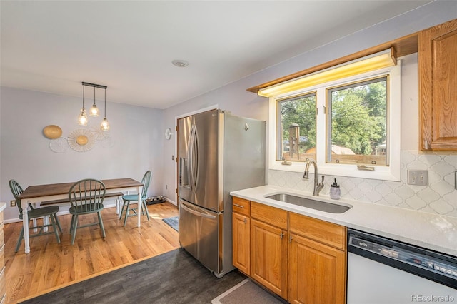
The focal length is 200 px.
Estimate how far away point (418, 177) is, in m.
1.510
